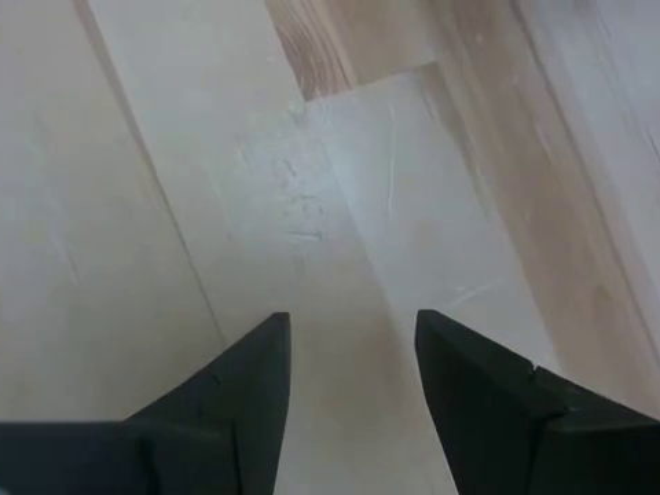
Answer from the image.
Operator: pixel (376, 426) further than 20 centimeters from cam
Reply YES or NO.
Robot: NO
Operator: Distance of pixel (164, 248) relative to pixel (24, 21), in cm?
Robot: 6.5 centimeters
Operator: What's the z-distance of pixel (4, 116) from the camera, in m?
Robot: 0.103 meters
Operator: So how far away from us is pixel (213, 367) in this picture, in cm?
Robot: 7.4 centimeters
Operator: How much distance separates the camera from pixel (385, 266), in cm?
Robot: 12.3 centimeters
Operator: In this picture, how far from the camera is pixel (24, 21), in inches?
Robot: 4.2 inches
